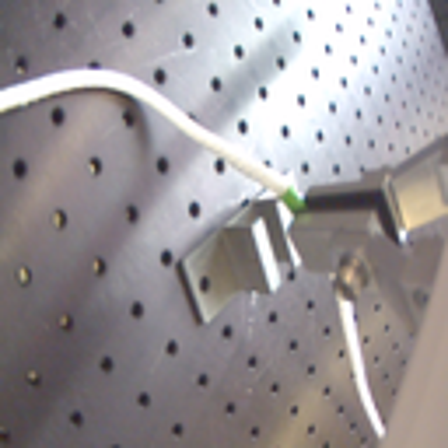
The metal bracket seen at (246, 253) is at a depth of 7.2 inches.
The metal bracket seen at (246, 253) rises 1.1 inches from the table.
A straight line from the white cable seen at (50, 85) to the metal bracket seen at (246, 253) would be 4.3 inches long.
